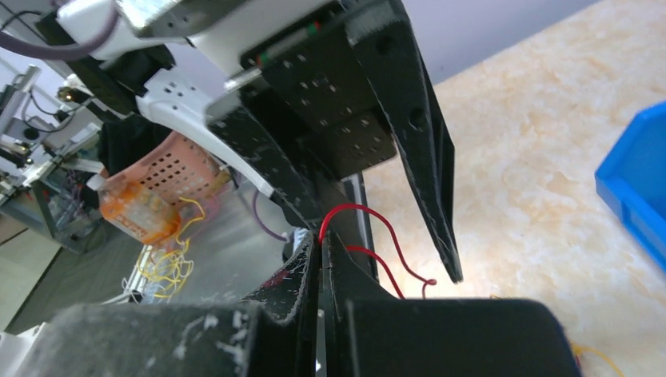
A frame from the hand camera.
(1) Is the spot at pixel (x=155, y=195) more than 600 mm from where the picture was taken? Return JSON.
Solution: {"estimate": true}
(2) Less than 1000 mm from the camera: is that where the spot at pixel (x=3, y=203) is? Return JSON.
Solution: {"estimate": false}
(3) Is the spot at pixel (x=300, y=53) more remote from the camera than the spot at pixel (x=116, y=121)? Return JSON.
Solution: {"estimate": false}
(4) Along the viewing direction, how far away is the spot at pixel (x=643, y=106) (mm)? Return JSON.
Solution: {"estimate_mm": 410}
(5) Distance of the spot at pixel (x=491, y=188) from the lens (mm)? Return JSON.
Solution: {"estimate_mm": 449}
